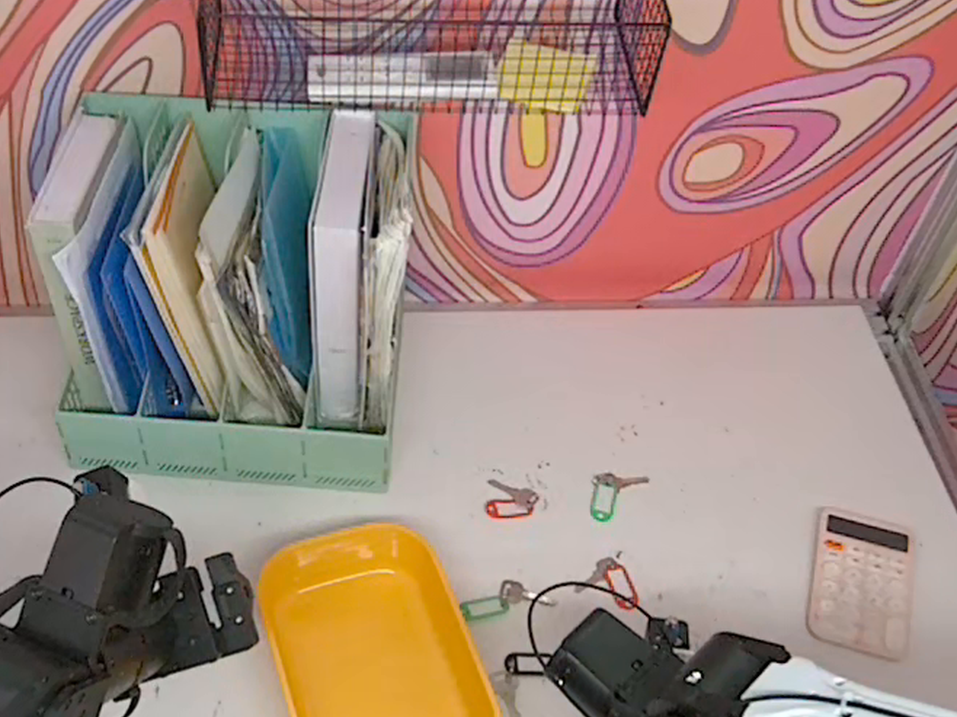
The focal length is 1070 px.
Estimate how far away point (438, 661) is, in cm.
94.4
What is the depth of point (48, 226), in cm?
92.8
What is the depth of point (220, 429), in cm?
102.1
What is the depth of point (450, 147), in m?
1.110
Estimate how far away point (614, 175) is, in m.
1.142
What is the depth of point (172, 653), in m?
0.711
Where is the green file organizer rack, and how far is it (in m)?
(92, 435), 1.047 m
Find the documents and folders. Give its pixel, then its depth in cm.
(205, 274), 94.6 cm
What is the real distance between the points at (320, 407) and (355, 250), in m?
0.220
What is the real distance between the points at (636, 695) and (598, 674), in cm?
2.9
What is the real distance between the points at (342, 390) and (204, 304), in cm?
17.5
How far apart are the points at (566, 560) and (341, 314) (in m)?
0.315
